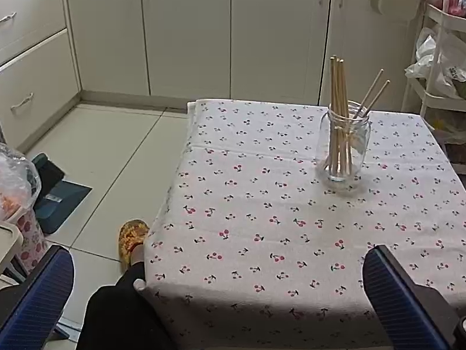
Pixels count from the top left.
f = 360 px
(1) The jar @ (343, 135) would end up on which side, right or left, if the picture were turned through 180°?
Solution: left
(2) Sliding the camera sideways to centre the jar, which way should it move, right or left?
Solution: right
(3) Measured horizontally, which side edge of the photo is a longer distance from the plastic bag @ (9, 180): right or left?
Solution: right
